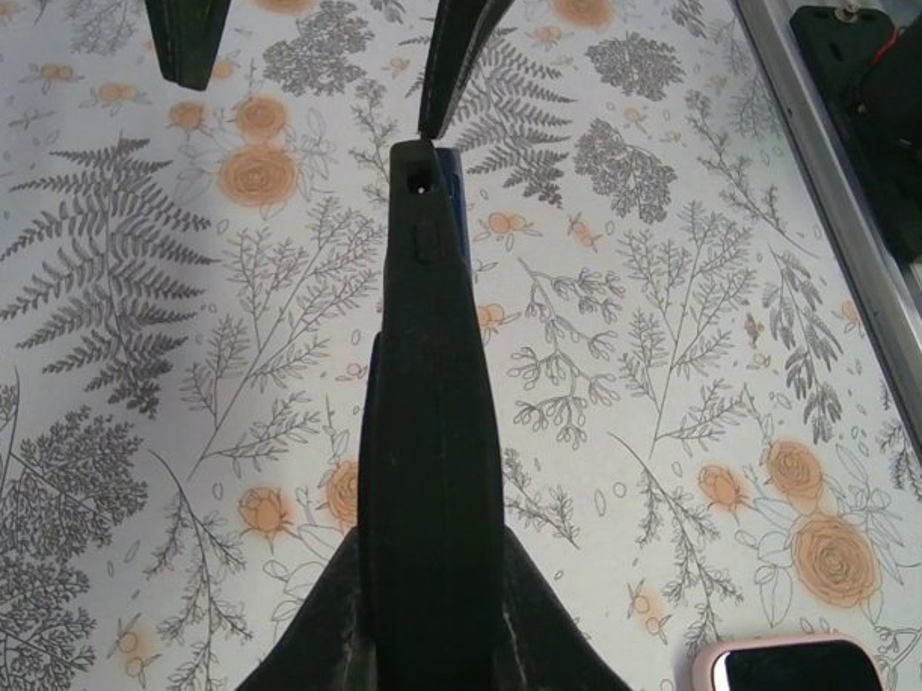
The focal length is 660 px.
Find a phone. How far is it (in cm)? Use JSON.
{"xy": [823, 661], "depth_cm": 25.6}
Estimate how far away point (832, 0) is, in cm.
46.5
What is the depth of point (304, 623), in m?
0.06
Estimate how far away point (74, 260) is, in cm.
31.1
